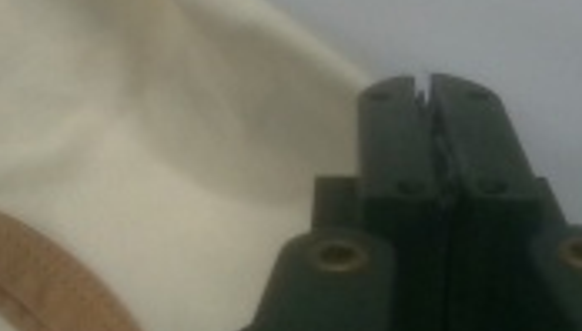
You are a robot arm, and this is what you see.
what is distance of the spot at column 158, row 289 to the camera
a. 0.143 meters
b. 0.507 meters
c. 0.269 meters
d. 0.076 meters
a

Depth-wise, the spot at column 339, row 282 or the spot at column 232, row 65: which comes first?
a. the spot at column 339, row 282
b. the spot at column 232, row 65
a

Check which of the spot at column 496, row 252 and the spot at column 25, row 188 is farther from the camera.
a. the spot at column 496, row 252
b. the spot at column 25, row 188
b

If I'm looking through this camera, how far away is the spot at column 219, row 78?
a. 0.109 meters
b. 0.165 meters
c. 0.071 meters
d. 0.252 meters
b

